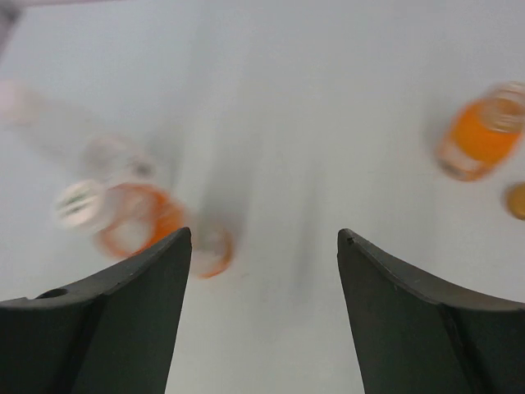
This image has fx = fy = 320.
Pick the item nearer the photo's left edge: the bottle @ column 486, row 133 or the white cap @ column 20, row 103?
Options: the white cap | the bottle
the white cap
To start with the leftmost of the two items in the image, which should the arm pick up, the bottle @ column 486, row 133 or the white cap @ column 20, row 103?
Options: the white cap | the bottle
the white cap
